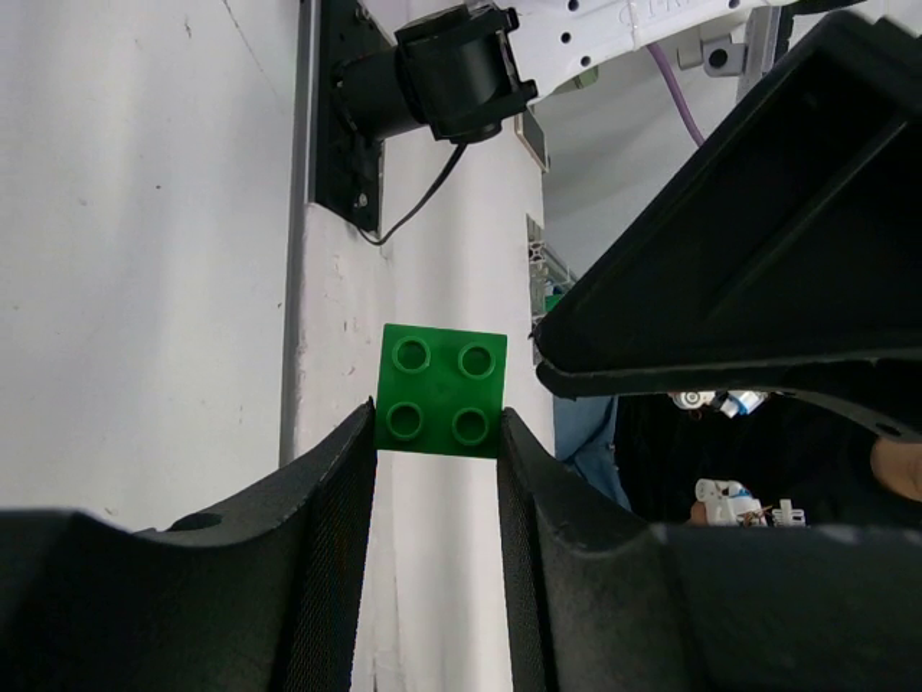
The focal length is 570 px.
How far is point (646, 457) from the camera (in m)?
1.016
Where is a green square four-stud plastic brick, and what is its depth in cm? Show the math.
Pixel: (442, 375)
Endpoints: (379, 385), (501, 397)
Size in pixels = sqrt((501 - 379)^2 + (397 - 385)^2) = 123 px
Physical size ≈ 3.0 cm
Distance = focal length * physical size / size in pixels = 570 * 3.0 / 123 = 13.9 cm
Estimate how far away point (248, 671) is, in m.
0.065
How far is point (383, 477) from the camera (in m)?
0.480
